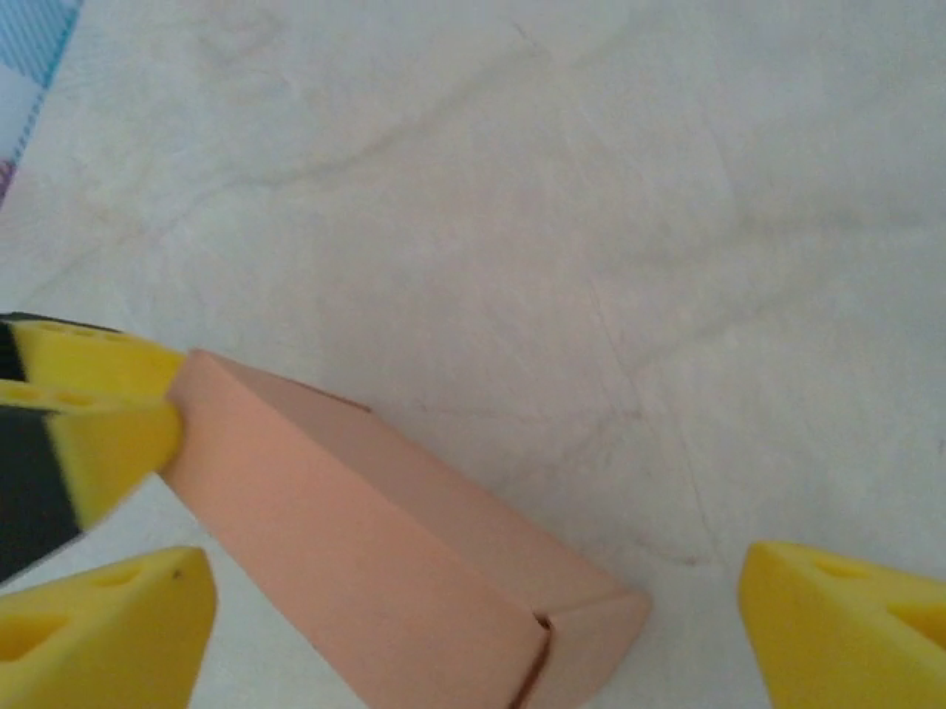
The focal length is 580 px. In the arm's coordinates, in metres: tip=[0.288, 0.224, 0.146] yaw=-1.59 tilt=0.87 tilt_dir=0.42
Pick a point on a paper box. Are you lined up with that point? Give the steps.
Paper box: pixel (438, 598)
Going straight down, the gripper lands at: (644, 552)
Error right in the image ≈ -0.025 m
Error up in the image ≈ -0.006 m
Image right, in the arm's axes = (cos(yaw), sin(yaw)) = (cos(-1.59), sin(-1.59)) = (-0.019, -1.000)
Image up, in the arm's axes = (-sin(yaw), cos(yaw)) = (1.000, -0.019)
Move = error right · image right + error up · image up = -0.025 · (-0.019, -1.000) + (-0.006) · (1.000, -0.019) = (-0.006, 0.025) m
Target = tip + move = (0.288, 0.224) + (-0.006, 0.025) = (0.282, 0.249) m
Length of the move = √((-0.006)² + 0.025²) = 0.026 m
Lined up (within 0.02 m)? 0.026 ≥ 0.02, so no
